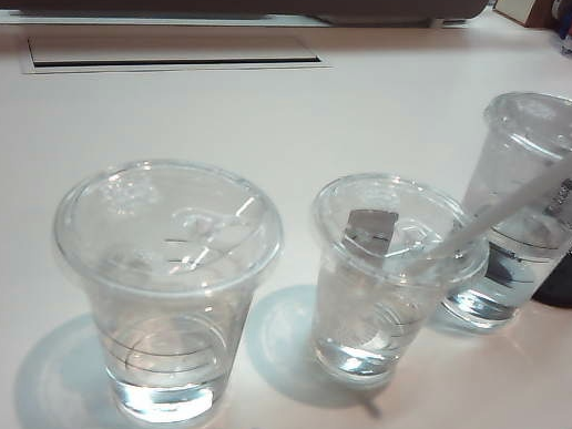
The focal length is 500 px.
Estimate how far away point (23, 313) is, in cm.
31.8
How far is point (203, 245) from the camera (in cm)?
21.2
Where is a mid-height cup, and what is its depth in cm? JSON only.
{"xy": [167, 288], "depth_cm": 19.2}
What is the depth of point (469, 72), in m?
0.791
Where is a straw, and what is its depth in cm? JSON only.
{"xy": [525, 195], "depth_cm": 22.3}
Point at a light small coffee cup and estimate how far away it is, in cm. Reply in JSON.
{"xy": [392, 276], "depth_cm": 23.8}
